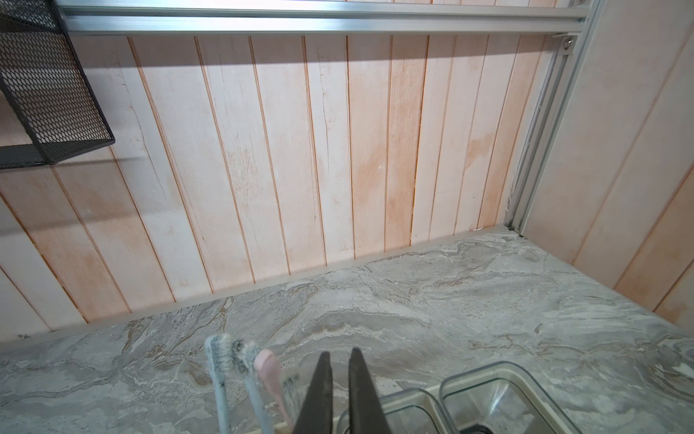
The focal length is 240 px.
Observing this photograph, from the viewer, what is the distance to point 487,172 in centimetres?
52.0

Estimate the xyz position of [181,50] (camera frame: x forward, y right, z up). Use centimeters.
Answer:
(30.7, -20.1, 20.4)

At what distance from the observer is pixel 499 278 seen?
427 mm

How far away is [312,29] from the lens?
30.4 cm

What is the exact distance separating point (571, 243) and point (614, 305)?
0.155 metres

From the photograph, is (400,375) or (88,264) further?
(88,264)

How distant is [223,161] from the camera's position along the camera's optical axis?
370 mm

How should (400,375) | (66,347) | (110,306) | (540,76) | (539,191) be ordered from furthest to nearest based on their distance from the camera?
(539,191)
(540,76)
(110,306)
(66,347)
(400,375)

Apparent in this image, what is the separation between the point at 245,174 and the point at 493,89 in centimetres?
46.3

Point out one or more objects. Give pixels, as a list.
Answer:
- pink toothbrush (267,362)

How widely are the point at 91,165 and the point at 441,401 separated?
0.478 meters

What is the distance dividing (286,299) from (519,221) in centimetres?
55.1

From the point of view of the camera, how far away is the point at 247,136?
0.366m

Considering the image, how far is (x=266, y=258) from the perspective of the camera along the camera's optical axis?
0.454 meters

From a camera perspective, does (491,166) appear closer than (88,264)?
No

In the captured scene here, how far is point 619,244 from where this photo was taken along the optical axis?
1.396 ft

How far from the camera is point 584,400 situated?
0.267 m

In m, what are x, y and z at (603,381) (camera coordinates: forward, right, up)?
(0.282, 0.307, -0.173)
